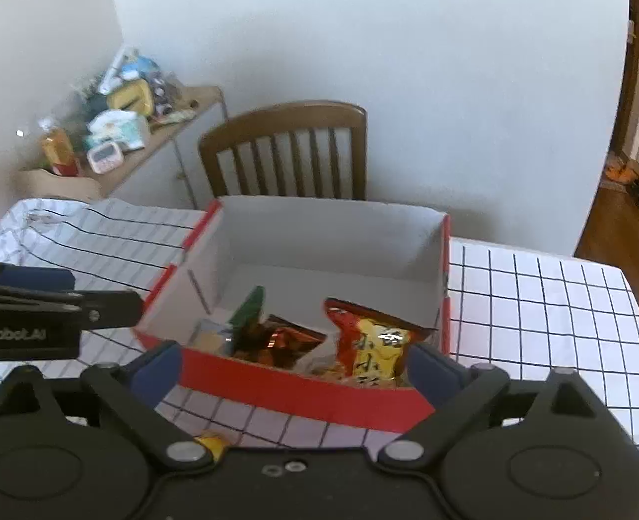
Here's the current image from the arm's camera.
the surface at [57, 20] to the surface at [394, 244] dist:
1123 mm
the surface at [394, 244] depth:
429 mm
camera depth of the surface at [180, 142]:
924 mm
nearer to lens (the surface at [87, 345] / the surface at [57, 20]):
the surface at [87, 345]
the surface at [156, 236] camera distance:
584 mm
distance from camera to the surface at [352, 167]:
1031 mm
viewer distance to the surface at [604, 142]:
872 mm
